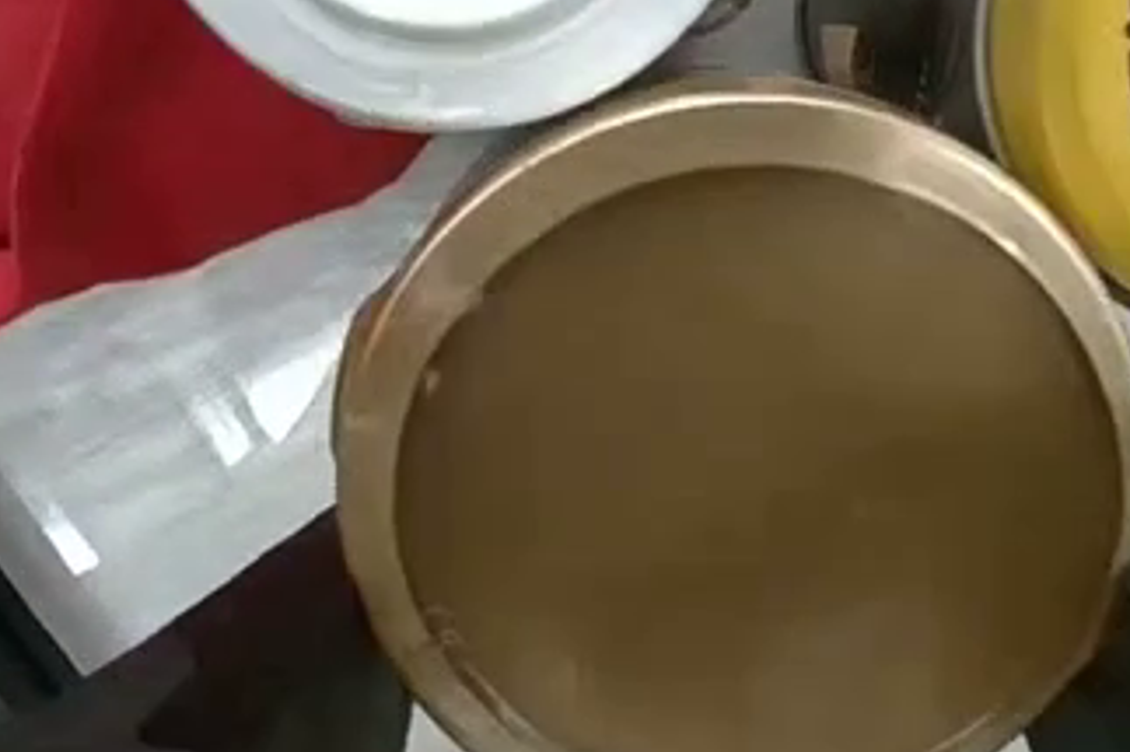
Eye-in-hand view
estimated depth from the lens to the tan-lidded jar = 8.2 centimetres
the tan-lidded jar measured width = 5.7 centimetres
